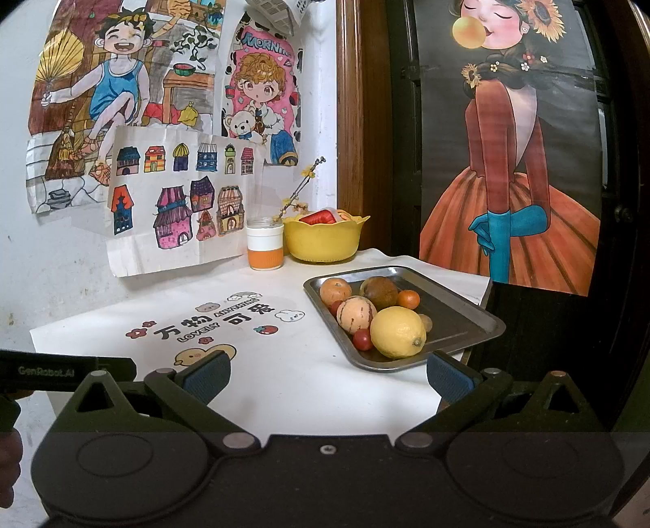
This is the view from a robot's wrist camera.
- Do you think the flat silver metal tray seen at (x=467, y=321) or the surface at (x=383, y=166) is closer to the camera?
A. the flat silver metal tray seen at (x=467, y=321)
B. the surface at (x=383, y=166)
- A. the flat silver metal tray seen at (x=467, y=321)
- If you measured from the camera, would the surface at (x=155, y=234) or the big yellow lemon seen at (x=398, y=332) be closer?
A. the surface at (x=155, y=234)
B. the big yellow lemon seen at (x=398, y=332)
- B. the big yellow lemon seen at (x=398, y=332)
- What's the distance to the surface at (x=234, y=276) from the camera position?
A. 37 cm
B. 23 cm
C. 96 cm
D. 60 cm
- D. 60 cm
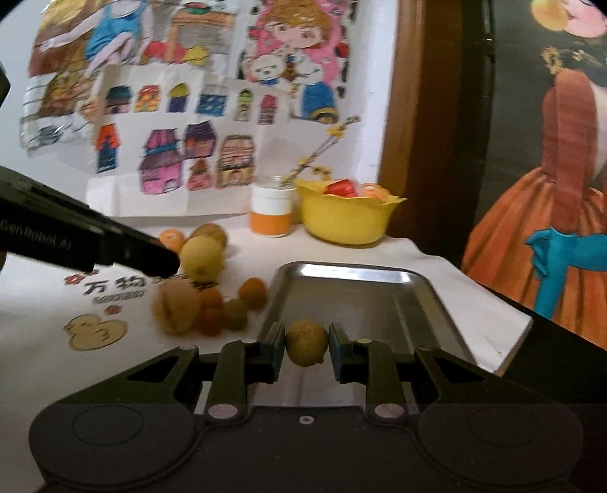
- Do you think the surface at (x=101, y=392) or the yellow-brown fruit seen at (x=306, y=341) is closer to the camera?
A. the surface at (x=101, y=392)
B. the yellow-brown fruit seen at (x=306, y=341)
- A. the surface at (x=101, y=392)
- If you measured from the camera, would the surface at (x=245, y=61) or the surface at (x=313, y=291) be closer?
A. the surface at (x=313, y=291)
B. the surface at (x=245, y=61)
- A. the surface at (x=313, y=291)
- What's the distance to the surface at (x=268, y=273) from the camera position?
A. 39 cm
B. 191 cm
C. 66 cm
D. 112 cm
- A. 39 cm
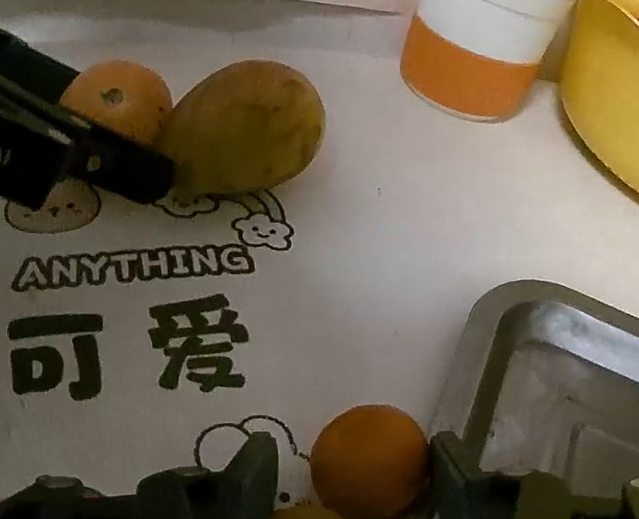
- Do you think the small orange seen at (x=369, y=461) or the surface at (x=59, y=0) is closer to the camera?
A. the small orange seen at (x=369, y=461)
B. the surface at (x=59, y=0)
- A. the small orange seen at (x=369, y=461)
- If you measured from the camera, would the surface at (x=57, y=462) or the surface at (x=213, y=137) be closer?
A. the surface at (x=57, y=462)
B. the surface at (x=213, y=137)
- A. the surface at (x=57, y=462)
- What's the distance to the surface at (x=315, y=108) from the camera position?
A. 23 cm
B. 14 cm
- A. 23 cm
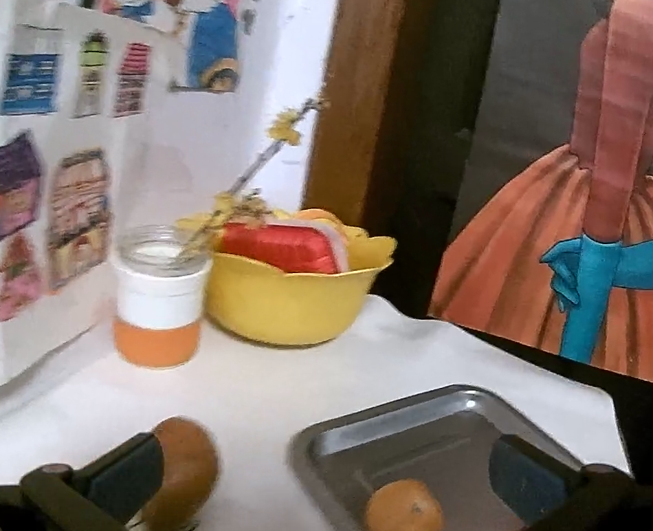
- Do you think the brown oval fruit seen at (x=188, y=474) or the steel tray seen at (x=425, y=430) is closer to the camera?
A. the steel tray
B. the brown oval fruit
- B. the brown oval fruit
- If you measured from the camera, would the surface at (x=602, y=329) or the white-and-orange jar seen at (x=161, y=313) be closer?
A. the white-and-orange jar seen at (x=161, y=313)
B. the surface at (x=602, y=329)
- A. the white-and-orange jar seen at (x=161, y=313)
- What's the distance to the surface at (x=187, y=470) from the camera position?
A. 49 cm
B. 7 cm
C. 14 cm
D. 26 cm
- D. 26 cm
